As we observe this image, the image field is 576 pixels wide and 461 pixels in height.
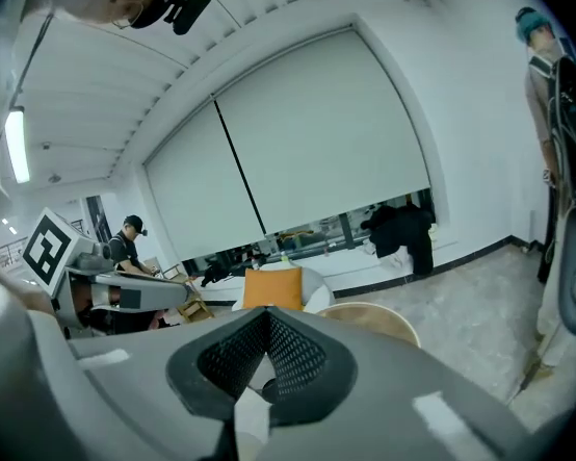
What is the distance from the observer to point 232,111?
4.620 ft

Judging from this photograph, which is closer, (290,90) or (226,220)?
(290,90)

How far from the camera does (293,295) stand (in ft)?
3.95

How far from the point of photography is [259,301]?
1.24m

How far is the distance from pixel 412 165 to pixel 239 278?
2.20 meters

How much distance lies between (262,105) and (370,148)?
1116mm

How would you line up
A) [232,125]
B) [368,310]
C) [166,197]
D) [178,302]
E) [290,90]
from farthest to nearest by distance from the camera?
[166,197] > [232,125] > [290,90] > [368,310] > [178,302]

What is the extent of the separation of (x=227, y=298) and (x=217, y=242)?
765 mm

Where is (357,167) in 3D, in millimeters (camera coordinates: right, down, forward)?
(633, -569, 1334)

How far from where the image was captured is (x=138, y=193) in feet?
6.21

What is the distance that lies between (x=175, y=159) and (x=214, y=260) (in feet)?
5.37

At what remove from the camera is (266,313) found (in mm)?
100

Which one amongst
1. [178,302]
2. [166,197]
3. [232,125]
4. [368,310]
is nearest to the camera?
[178,302]

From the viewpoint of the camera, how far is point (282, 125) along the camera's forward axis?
1359 millimetres

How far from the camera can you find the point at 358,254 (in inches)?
58.66

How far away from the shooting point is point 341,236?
6.194 ft

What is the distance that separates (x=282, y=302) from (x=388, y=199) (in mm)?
1305

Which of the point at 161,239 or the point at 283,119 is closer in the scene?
the point at 283,119

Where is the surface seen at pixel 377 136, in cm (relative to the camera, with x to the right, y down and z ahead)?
(81.6, -82.4, 120.8)

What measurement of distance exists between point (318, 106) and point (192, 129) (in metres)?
1.51

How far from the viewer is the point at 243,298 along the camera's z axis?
4.292ft

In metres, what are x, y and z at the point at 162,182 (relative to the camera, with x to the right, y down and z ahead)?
(-1.903, -0.747, 1.928)

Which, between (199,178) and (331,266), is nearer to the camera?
(331,266)
